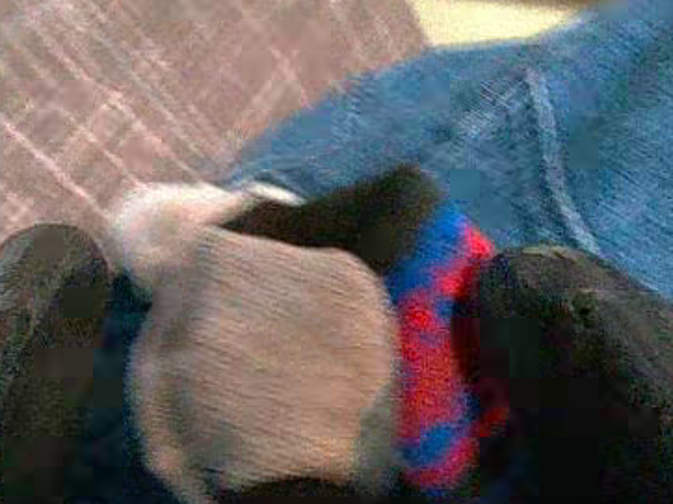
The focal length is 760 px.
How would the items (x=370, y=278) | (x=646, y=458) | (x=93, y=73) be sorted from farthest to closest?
1. (x=93, y=73)
2. (x=370, y=278)
3. (x=646, y=458)

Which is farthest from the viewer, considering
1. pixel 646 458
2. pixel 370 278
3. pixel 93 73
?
pixel 93 73

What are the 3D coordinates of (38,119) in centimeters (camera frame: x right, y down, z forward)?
(-10.3, -4.5, 24.8)

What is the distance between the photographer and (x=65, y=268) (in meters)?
0.08

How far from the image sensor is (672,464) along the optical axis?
0.223ft

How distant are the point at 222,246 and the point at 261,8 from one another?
0.24 metres

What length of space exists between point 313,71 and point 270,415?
25.7cm

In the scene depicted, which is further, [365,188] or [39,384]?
[365,188]

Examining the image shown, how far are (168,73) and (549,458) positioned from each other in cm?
22.6

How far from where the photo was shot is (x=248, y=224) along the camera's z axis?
0.350 ft

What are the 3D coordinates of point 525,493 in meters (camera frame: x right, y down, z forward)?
(0.022, 0.029, 0.096)

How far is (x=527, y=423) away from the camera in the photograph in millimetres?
94

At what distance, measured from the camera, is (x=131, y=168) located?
0.27 metres

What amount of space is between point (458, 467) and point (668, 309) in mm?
32

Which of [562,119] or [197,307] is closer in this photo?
[197,307]

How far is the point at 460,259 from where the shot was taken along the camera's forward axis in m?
0.11

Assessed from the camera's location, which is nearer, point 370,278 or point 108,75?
point 370,278

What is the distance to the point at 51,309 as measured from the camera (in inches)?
3.01

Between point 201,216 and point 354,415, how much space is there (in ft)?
0.12

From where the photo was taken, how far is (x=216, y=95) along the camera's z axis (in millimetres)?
290

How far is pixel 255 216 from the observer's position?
0.353 feet

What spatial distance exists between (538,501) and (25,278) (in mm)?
65

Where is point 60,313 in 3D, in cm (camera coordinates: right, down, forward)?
(-3.0, 0.7, 8.0)
